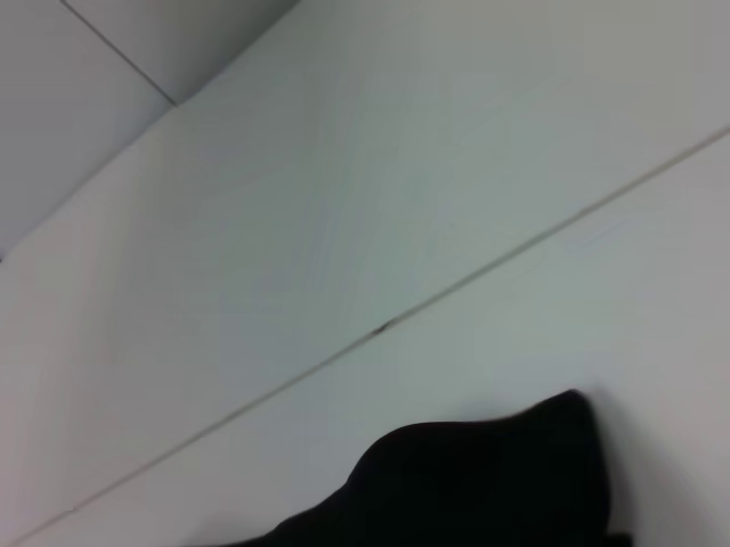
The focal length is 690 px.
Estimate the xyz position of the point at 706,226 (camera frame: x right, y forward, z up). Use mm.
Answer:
(127, 264, 19)

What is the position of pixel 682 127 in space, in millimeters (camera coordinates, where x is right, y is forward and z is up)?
(135, 303, 65)

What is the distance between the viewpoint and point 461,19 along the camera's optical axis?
0.509m

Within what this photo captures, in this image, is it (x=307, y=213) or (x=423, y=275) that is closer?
(x=423, y=275)

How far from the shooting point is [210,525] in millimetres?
355

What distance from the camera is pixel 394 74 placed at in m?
0.530

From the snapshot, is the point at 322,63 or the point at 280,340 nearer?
the point at 280,340

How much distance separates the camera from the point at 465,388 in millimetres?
296

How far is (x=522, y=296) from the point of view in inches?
12.02

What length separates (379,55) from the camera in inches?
22.46

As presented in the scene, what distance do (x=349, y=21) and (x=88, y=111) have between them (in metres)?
0.410

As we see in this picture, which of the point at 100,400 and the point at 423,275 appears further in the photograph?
the point at 100,400

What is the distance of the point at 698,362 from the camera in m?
0.234

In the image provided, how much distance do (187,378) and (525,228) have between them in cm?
25.3

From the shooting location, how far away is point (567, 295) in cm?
28.9

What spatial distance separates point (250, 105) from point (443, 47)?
27.8cm

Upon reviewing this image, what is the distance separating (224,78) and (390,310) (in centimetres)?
57.6
